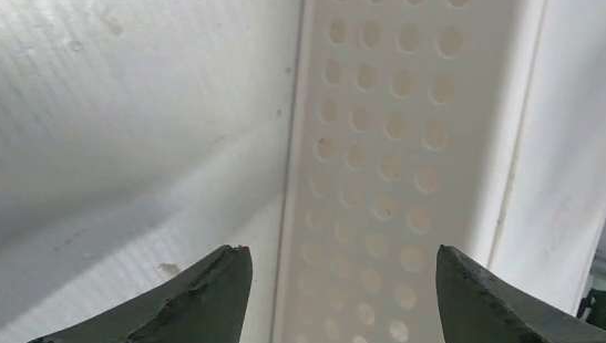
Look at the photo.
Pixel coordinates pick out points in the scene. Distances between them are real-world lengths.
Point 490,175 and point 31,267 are 139 mm apart.
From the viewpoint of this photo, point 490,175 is 148 mm away.
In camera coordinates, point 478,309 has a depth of 99 mm.
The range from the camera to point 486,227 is 154 mm.
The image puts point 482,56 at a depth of 144 mm.
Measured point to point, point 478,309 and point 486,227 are 61 mm apart.
